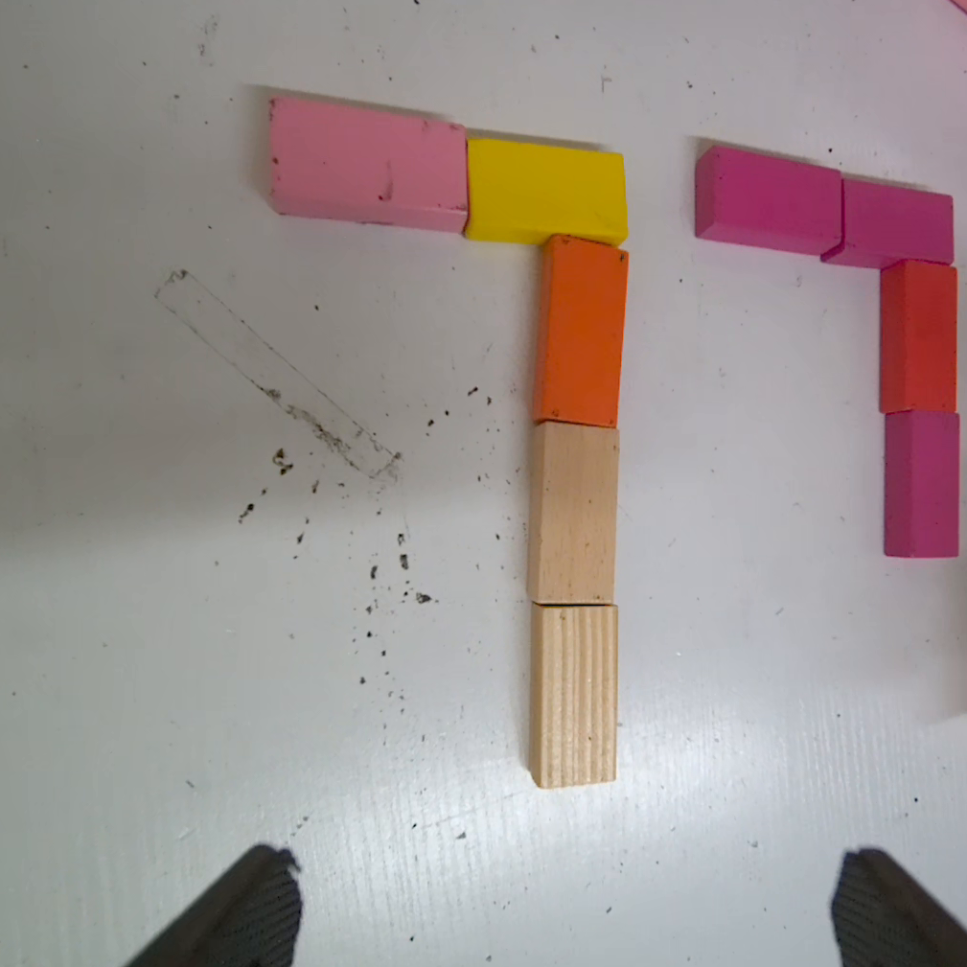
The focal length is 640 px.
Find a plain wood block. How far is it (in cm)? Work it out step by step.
Pixel: (570, 452)
Endpoints: (530, 511), (615, 514)
Size in the image = sqrt((615 - 530)^2 + (514 - 511)^2) = 85 px
Actual size: about 3.1 cm
Distance = focal length * actual size / size in the image = 640 * 3.1 / 85 = 23.3 cm
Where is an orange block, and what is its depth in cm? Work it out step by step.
Pixel: (584, 268)
Endpoints: (539, 328), (622, 333)
Size in the image = sqrt((622 - 539)^2 + (333 - 328)^2) = 83 px
Actual size: about 3.0 cm
Distance = focal length * actual size / size in the image = 640 * 3.0 / 83 = 23.1 cm
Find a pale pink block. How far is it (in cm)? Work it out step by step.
Pixel: (359, 165)
Endpoints: (270, 154), (467, 174)
Size in the image = sqrt((467 - 270)^2 + (174 - 154)^2) = 198 px
Actual size: about 5.9 cm
Distance = focal length * actual size / size in the image = 640 * 5.9 / 198 = 19.1 cm
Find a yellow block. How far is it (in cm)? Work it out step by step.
Pixel: (545, 189)
Endpoints: (469, 190), (625, 195)
Size in the image = sqrt((625 - 469)^2 + (195 - 190)^2) = 156 px
Actual size: about 5.5 cm
Distance = focal length * actual size / size in the image = 640 * 5.5 / 156 = 22.6 cm
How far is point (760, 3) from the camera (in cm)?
26.4
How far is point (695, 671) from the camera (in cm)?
25.7
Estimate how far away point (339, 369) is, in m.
0.21
